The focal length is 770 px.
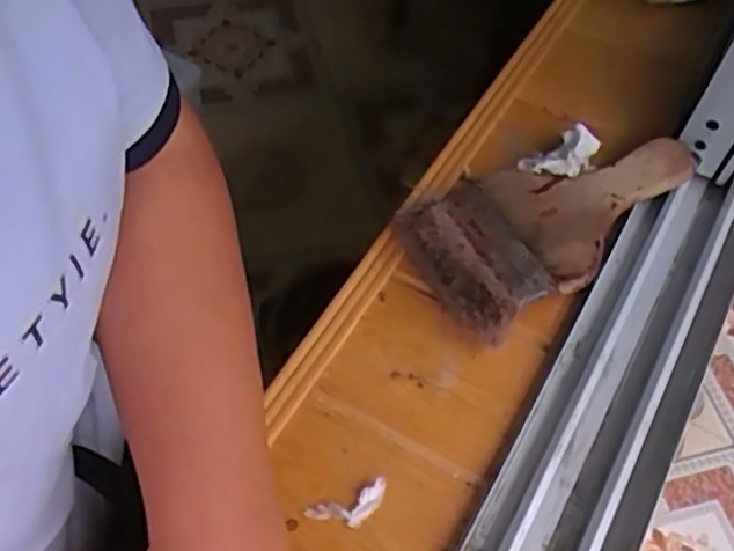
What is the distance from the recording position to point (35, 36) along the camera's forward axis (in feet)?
0.729

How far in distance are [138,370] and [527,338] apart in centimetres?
21.7

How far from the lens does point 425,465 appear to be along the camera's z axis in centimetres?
39.4

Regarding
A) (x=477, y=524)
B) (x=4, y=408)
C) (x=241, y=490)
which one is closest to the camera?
(x=4, y=408)

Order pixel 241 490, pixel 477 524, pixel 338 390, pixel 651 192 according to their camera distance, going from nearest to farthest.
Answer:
pixel 241 490 → pixel 477 524 → pixel 338 390 → pixel 651 192

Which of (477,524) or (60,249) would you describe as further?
(477,524)

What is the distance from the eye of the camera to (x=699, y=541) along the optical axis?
1.267 meters

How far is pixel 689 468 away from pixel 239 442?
1.208m

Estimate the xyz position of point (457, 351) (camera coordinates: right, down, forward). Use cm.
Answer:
(5.1, 4.2, 43.1)

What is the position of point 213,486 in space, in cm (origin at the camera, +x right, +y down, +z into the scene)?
(-6.3, 8.6, 31.4)

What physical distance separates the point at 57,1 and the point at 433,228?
25.6 centimetres

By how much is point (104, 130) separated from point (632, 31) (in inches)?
20.28

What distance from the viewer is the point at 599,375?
1.374ft

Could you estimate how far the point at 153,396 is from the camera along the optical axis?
0.329 m

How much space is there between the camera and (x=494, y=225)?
0.462 m

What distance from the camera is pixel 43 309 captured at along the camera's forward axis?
0.743 ft

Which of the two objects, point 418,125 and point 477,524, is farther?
point 418,125

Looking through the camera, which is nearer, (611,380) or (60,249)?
(60,249)

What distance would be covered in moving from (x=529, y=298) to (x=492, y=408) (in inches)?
2.54

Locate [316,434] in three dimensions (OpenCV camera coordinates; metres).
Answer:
(-0.027, 0.084, 0.405)

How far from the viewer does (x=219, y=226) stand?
0.366 m

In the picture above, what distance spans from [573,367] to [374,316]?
4.63 inches

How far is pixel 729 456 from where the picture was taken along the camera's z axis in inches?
52.74
